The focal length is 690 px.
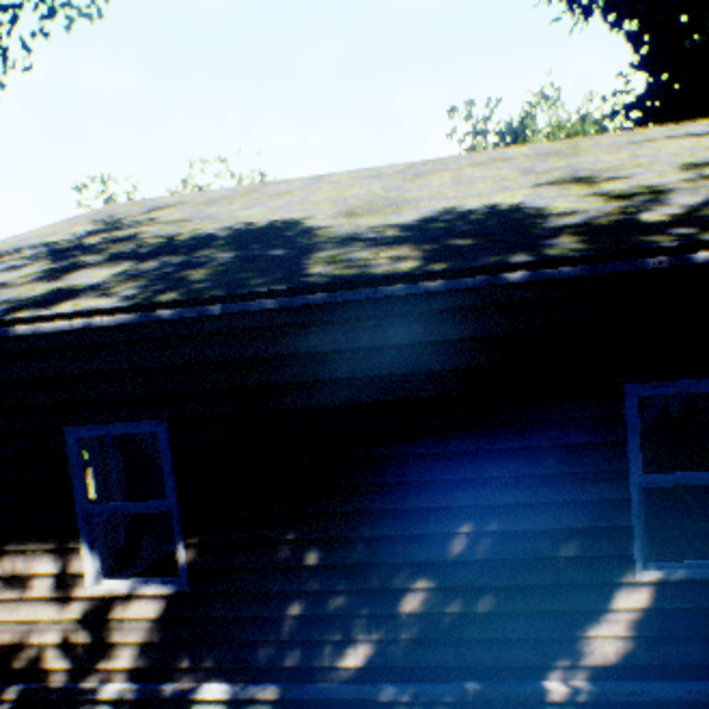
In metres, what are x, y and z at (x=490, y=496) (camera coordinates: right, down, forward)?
(1.14, 1.19, 5.60)

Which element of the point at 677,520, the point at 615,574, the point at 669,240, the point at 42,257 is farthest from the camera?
the point at 677,520

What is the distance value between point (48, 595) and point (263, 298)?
4126 millimetres

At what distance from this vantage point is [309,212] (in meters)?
7.67

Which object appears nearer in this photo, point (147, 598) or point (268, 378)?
point (268, 378)

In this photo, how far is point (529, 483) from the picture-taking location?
550 cm

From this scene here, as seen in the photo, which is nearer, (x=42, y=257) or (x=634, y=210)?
(x=634, y=210)

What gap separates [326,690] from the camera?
234 inches

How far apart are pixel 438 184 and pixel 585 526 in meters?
4.41

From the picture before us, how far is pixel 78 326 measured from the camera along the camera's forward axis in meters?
5.16

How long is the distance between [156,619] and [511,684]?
3329mm

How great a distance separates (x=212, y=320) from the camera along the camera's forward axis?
6.23 m

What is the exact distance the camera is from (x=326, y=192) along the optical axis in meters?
9.06

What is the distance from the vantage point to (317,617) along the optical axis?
6.07 m

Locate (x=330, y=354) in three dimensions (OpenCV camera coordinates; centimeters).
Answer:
(-18, 1, 594)

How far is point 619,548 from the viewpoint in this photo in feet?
17.4

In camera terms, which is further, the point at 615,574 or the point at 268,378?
the point at 268,378

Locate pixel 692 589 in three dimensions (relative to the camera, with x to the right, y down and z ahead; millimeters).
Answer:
(2724, 1891, 5159)

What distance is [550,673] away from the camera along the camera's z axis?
18.1 ft

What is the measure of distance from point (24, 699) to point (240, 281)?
5058mm

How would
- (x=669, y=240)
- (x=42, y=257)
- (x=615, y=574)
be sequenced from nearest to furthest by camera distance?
(x=669, y=240)
(x=615, y=574)
(x=42, y=257)

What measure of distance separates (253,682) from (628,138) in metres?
8.10

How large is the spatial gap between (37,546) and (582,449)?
5.17 m
